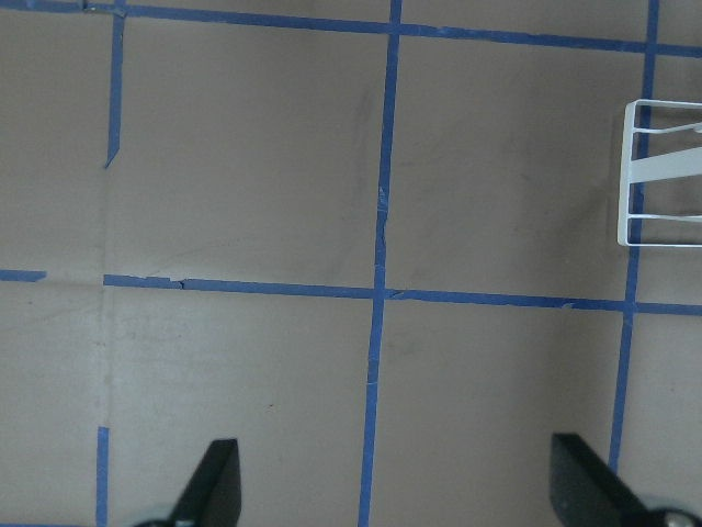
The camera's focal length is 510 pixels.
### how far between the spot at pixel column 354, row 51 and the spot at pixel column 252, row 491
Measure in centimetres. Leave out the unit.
41.7

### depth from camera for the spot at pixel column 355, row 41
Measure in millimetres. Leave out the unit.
456

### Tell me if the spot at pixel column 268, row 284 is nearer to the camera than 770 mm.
yep

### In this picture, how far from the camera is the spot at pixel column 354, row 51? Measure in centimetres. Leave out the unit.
45.7

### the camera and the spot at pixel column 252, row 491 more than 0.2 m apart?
yep

